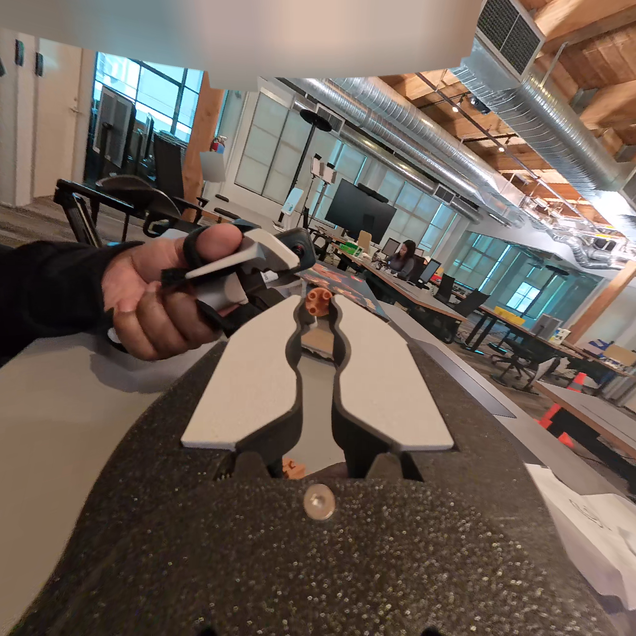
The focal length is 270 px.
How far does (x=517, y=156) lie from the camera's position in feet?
14.39

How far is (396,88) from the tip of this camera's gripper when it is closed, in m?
5.78

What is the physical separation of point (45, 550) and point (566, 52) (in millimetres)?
4587

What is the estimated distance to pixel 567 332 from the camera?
3659 millimetres

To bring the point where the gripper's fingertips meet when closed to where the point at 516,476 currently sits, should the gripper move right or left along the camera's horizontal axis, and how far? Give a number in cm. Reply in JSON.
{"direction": "right", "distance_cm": 4.4}

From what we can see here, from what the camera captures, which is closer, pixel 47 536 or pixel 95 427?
pixel 47 536

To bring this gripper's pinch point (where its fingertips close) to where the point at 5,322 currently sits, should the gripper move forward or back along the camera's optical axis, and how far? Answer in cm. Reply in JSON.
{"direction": "forward", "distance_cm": 7.2}

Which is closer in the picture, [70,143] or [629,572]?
[629,572]

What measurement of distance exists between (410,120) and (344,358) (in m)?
5.37

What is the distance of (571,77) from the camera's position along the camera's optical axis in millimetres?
2940

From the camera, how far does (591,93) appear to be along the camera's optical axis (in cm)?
297.9

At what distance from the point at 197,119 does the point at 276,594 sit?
3.12 m

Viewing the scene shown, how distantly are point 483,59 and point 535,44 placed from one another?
424 millimetres

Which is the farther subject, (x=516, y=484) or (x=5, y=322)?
(x=5, y=322)

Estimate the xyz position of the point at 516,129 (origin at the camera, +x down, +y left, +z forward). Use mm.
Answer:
(-1992, -2104, 2823)

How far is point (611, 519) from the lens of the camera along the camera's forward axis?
0.33 m

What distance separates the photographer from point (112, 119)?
4.337ft

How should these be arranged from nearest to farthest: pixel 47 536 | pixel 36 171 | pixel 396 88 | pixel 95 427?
pixel 47 536 < pixel 95 427 < pixel 36 171 < pixel 396 88

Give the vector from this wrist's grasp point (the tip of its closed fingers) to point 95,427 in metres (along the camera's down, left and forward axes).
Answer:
(0.083, 0.148, 0.034)

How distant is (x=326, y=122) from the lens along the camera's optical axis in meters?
3.02

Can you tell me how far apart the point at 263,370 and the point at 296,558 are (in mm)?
48

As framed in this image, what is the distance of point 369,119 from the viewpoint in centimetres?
453.8

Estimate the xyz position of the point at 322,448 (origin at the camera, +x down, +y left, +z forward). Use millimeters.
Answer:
(119, -4, 243)

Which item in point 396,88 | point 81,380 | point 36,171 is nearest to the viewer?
point 81,380

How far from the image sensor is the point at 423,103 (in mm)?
4350

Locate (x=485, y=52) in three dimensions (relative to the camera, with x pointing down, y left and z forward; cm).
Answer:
(-202.9, -127.5, 203.6)

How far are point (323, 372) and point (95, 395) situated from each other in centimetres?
23.6
